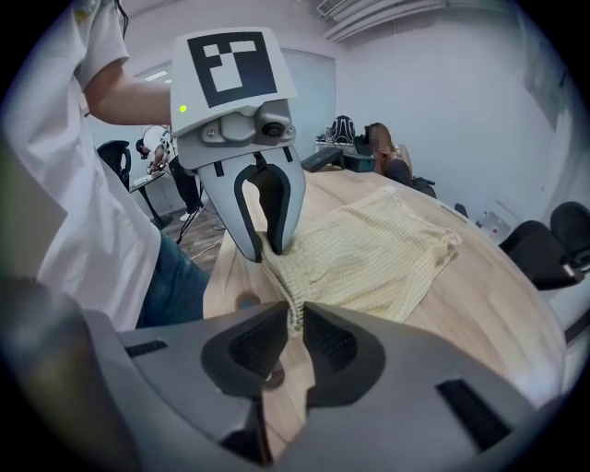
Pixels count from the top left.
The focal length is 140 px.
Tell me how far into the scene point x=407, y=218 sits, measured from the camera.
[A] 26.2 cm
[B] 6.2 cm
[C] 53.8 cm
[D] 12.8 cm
[A] 26.2 cm
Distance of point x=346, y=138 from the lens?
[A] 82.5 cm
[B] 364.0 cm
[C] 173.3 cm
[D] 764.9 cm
[C] 173.3 cm
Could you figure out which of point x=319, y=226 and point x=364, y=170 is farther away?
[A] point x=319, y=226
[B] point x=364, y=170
[B] point x=364, y=170
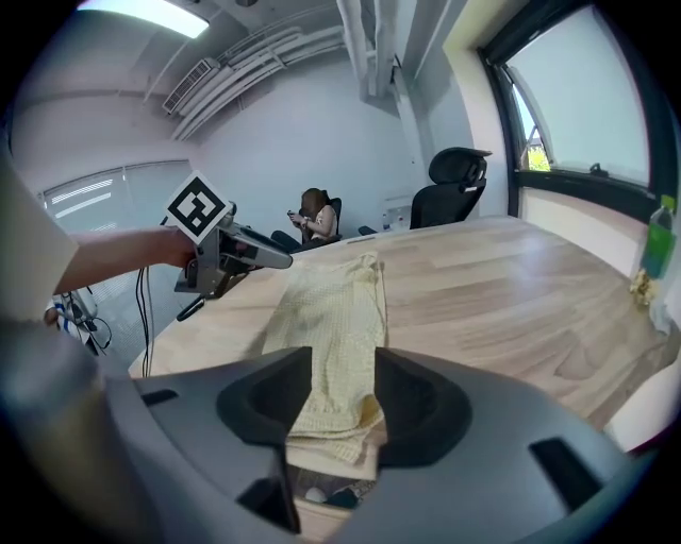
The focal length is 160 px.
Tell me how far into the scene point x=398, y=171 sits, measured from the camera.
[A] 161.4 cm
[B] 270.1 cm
[A] 161.4 cm
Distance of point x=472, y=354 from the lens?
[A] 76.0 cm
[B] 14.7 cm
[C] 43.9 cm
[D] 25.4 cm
[B] 14.7 cm
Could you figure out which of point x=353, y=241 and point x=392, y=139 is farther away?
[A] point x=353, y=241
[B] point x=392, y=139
[B] point x=392, y=139
